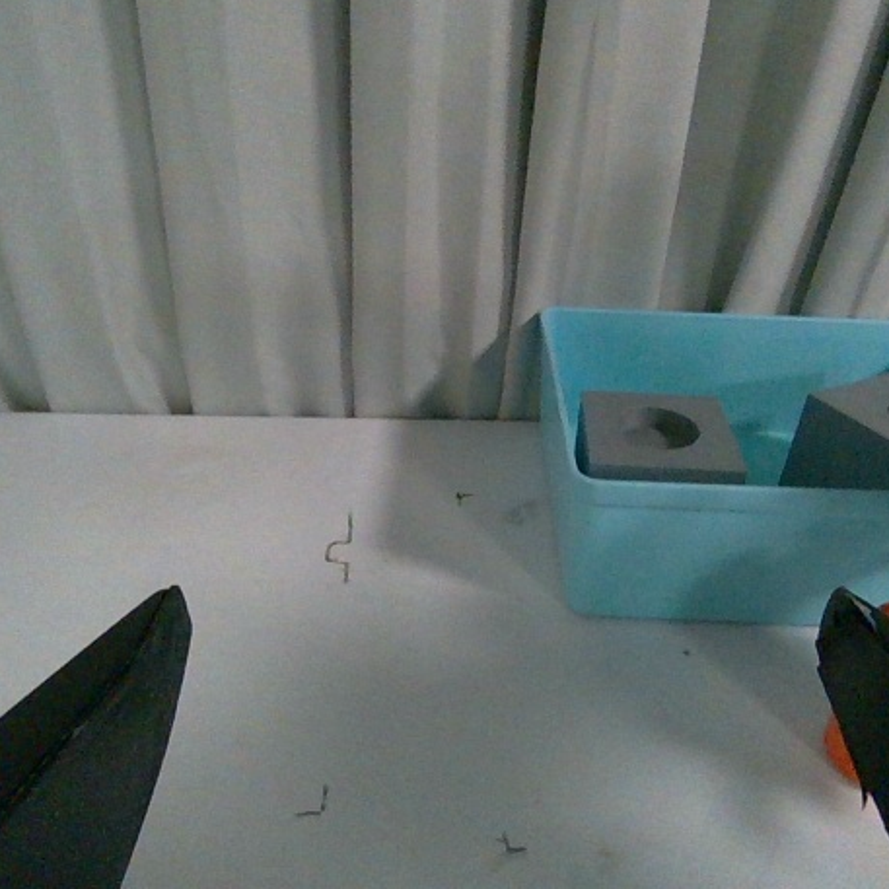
Euclidean distance to the box at pixel column 757, row 549 from fingertips: 36.8 cm.
